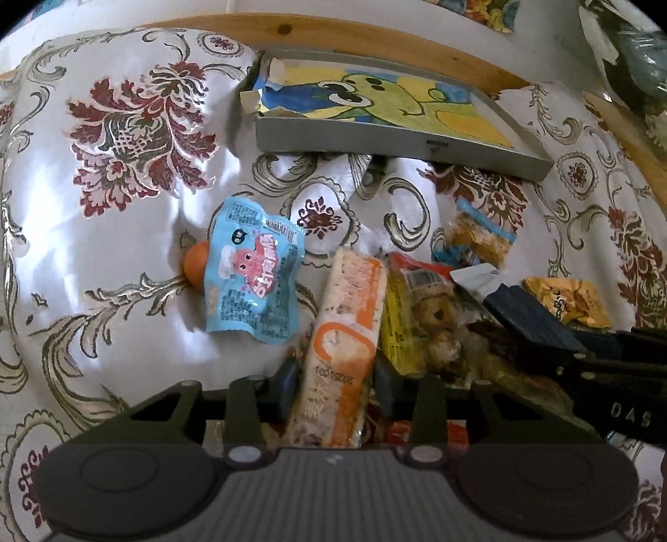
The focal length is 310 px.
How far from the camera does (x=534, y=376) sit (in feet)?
0.51

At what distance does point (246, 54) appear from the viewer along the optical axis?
299 mm

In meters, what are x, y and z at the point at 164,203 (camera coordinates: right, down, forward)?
(-0.125, -0.063, 0.194)

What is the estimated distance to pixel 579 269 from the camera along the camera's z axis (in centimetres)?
27.4

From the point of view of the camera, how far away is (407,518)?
0.04m

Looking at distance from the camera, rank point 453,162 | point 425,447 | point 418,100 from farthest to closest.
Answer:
point 418,100 > point 453,162 > point 425,447

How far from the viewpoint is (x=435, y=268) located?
0.23 metres

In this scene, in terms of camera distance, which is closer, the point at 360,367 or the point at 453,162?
the point at 360,367

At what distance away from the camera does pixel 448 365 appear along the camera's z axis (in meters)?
0.16

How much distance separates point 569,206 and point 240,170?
39.0 cm

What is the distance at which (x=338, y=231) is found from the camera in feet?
0.74

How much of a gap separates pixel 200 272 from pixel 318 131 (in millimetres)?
154

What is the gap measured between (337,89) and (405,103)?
0.10 m

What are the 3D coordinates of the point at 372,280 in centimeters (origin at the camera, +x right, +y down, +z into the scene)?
(2.2, -0.5, 18.5)

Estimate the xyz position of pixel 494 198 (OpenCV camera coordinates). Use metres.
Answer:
(0.158, -0.091, 0.271)

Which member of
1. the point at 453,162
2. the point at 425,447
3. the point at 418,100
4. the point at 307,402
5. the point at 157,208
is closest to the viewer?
the point at 425,447

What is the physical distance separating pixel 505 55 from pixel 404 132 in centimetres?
48.3

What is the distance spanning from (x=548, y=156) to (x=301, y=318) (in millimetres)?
363

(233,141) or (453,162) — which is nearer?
(233,141)

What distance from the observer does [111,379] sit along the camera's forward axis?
125 mm

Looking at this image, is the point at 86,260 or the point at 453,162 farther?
the point at 453,162

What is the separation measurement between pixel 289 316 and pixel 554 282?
25.4cm

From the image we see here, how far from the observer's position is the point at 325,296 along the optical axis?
0.17 metres
